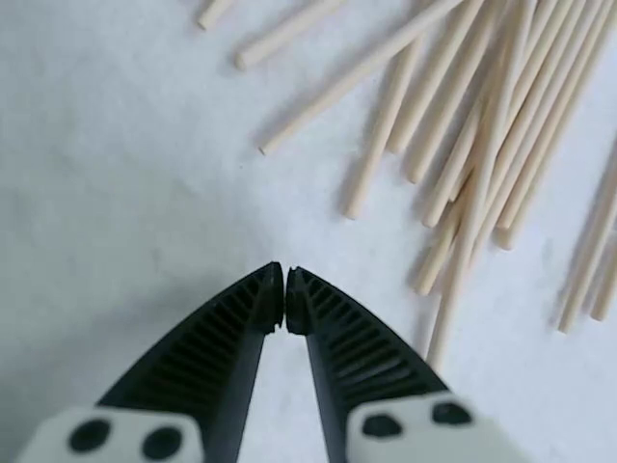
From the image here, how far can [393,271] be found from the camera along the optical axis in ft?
0.537

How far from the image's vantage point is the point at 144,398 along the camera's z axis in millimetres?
83

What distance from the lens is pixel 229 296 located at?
0.115 meters

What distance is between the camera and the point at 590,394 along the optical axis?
197mm

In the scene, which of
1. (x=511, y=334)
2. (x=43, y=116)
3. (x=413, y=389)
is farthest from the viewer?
(x=511, y=334)

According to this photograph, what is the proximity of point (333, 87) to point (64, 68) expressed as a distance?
0.083 m

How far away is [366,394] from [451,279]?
0.306ft

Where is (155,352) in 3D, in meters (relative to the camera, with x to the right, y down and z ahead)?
(-0.032, 0.027, 0.095)

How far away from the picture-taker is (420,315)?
168mm

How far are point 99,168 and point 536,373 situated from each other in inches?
7.39

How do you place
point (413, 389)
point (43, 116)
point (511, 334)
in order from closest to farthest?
point (413, 389)
point (43, 116)
point (511, 334)

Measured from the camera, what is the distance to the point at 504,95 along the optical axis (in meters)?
0.163

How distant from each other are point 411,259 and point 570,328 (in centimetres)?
8.3

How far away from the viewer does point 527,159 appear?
6.93 inches

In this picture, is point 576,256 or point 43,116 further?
point 576,256

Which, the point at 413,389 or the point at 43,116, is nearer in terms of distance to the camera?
the point at 413,389

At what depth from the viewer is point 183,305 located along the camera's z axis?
0.140 m

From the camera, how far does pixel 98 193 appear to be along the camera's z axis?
132 mm

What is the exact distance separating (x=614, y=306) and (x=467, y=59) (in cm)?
13.1

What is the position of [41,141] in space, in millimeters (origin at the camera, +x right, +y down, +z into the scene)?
(-75, -24, 127)

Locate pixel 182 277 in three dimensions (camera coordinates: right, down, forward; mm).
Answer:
(-38, 16, 140)

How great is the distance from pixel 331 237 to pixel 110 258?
0.236ft
